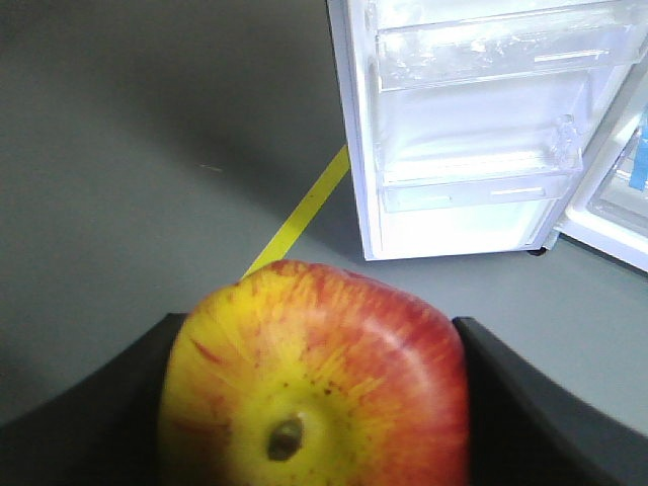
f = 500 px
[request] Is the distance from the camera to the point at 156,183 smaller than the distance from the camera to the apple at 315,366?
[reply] Nope.
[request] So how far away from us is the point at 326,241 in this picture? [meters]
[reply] 1.24 meters.
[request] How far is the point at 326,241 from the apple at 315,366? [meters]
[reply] 1.15 meters.
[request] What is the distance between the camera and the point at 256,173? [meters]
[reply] 1.37 meters.
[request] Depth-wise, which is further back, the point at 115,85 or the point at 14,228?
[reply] The point at 115,85.
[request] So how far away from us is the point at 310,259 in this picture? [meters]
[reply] 1.23 meters.
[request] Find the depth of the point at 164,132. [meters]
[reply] 1.49 meters.
